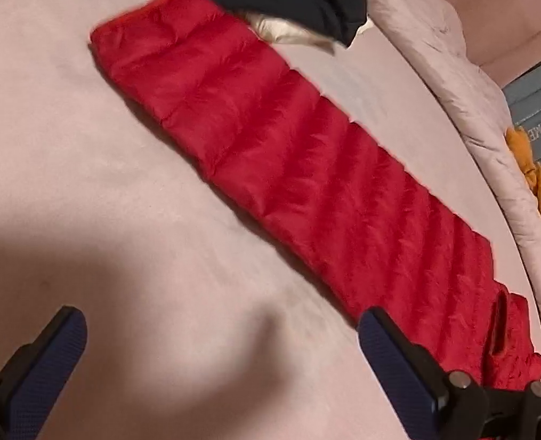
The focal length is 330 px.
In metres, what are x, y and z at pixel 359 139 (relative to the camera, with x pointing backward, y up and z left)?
(-0.246, 0.062, -0.071)

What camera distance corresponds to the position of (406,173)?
26.7 centimetres

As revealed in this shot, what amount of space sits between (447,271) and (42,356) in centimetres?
26.4

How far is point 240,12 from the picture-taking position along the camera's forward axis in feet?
0.825

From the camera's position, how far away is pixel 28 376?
59 mm

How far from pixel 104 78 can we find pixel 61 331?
149 millimetres

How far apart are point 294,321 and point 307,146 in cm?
10.7

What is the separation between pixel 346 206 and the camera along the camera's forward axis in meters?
0.204

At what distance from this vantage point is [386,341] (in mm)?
92

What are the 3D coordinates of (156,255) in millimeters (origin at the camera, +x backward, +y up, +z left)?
(-145, -17, 53)

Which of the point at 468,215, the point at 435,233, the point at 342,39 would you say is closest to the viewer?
the point at 435,233

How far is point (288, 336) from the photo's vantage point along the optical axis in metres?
0.169

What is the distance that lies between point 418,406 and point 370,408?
0.454ft

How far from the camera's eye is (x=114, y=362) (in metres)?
0.116

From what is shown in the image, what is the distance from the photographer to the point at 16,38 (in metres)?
0.134

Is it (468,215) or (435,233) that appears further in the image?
(468,215)

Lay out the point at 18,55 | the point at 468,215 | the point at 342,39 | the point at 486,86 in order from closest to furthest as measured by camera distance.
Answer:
the point at 18,55 < the point at 342,39 < the point at 468,215 < the point at 486,86

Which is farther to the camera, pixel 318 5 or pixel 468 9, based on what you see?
pixel 468 9

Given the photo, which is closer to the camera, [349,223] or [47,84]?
[47,84]

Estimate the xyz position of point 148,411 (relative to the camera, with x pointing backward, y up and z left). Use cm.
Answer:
(-11.5, -8.2, 4.9)

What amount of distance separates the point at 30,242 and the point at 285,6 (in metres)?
0.284

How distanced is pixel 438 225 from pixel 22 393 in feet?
0.936

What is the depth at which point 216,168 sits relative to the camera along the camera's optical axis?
16.4cm
